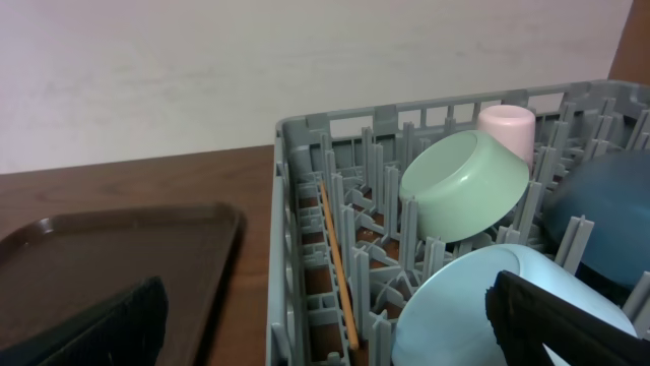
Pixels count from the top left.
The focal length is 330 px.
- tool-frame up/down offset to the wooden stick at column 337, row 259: down: 13.2 cm
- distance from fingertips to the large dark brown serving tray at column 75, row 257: 43.7 cm
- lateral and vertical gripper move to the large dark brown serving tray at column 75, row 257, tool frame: left: 30.6 cm and down: 18.2 cm
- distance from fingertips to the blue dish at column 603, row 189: 26.5 cm
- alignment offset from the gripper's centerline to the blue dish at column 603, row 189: right: 21.3 cm and down: 3.7 cm
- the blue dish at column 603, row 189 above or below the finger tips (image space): above
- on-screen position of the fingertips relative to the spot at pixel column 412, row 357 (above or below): above
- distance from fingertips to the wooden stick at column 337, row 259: 23.1 cm
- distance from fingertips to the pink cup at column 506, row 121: 33.8 cm
